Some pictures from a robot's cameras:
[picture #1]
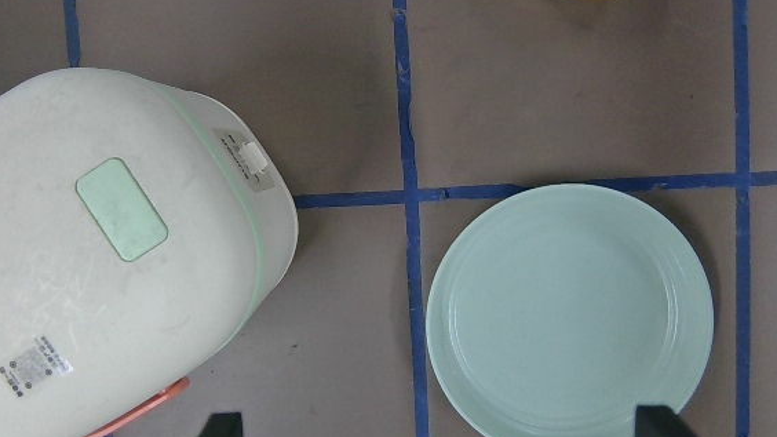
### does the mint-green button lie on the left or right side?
left

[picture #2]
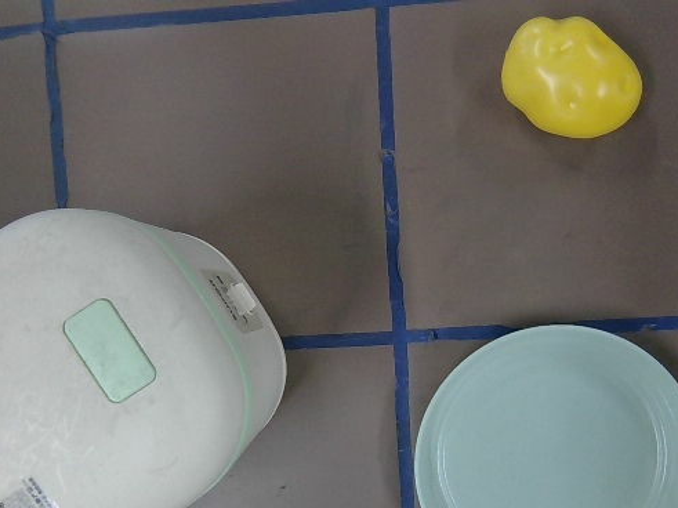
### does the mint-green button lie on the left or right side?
left

